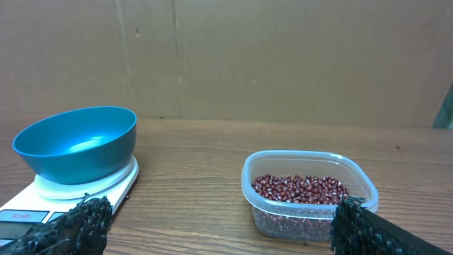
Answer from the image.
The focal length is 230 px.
Does aligning the hand with the scale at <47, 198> involve moving right?

no

how much do we shift the wrist sideways to center the fingers on the bowl at <79, 132>
In centimeters, please. Just the number. Positive means right.

-27

Estimate how far from the lens the scale is. In centimeters, please. Just the number.

32

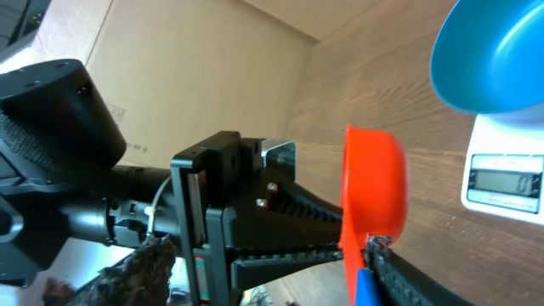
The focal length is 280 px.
Does aligning the hand with the white scale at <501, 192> involve moving right?

yes

how much do we shift the wrist sideways to center the fingers on the blue bowl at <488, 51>
In centimeters, please. Just the number. Positive means right.

+24

Estimate how far from the lens the blue bowl is. In centimeters, please. Just the number.

30

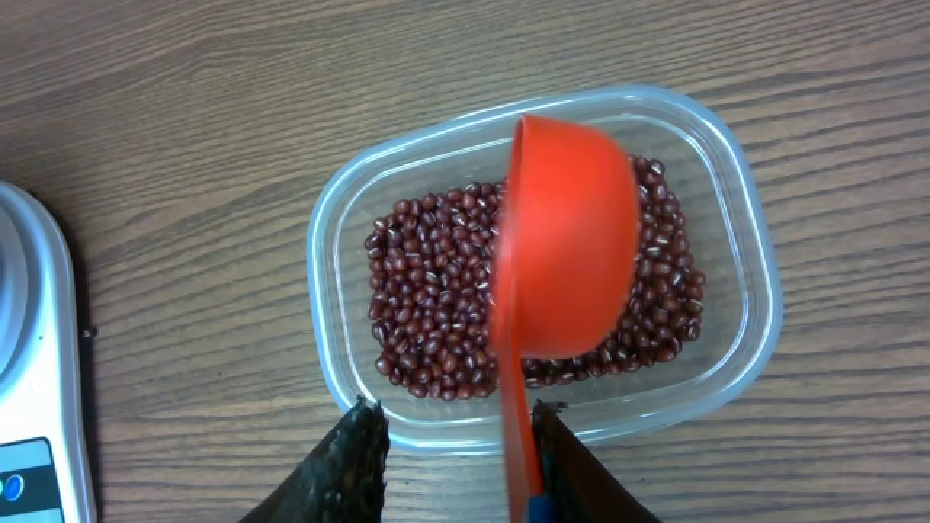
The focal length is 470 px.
Does aligning the hand with the scale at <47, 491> involve moving right?

no

Estimate how far from the lens the scale is. In centimeters, please. Just the number.

25

